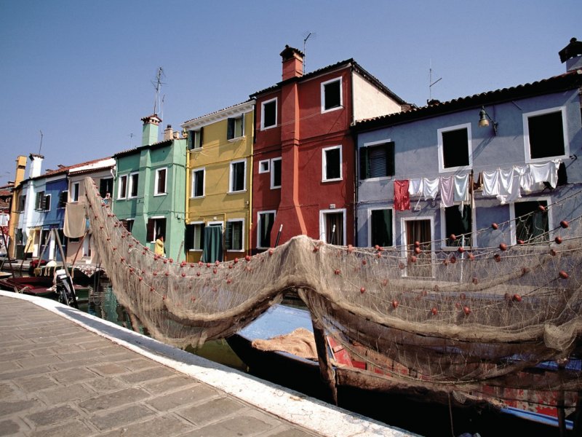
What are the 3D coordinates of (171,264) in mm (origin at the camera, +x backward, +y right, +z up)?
(-6272, -2162, -820)

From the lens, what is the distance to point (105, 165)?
1148 inches

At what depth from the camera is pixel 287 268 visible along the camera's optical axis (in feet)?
14.0

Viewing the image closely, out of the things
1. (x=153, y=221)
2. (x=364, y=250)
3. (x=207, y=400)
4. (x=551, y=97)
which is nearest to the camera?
(x=207, y=400)

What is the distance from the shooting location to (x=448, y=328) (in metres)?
3.34

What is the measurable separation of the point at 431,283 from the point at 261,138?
688 inches

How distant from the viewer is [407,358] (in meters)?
3.61

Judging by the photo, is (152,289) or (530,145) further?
(530,145)

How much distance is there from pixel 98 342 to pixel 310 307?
3691 millimetres

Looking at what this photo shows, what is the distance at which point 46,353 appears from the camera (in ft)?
15.9

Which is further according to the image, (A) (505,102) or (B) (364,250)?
(A) (505,102)

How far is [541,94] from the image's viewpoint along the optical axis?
38.9 feet

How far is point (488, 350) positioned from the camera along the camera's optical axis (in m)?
3.21

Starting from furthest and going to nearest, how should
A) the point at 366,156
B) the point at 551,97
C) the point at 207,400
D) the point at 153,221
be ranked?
the point at 153,221 > the point at 366,156 > the point at 551,97 > the point at 207,400

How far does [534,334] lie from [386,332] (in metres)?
1.31

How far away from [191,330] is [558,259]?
15.5 ft

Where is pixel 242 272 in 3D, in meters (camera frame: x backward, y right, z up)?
(-4.84, -0.67, -0.75)

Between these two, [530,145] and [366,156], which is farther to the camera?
[366,156]

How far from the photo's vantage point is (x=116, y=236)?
24.9ft

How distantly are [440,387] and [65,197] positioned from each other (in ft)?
110

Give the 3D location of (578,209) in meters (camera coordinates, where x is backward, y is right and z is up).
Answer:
(-10.98, 9.16, 0.29)

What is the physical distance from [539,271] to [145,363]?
4.70 m

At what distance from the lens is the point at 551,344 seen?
2767 mm
